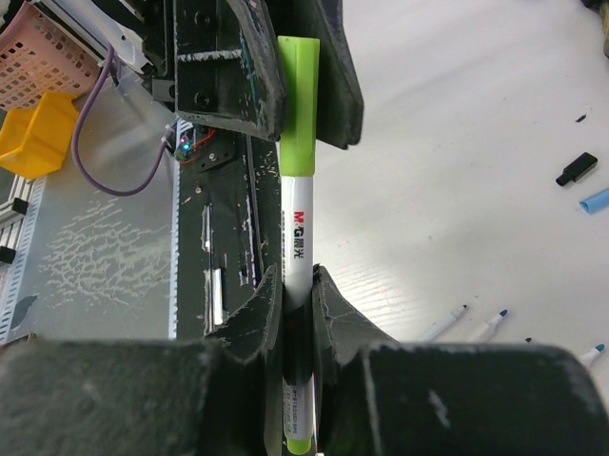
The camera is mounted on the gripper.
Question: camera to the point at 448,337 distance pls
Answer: around 12.6 in

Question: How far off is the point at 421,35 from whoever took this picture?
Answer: around 18.5 in

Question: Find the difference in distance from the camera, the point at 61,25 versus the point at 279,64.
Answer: around 23.8 in

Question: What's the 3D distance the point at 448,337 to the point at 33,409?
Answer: around 13.1 in

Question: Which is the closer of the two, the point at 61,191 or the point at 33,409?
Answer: the point at 33,409

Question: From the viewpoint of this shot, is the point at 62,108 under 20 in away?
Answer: no

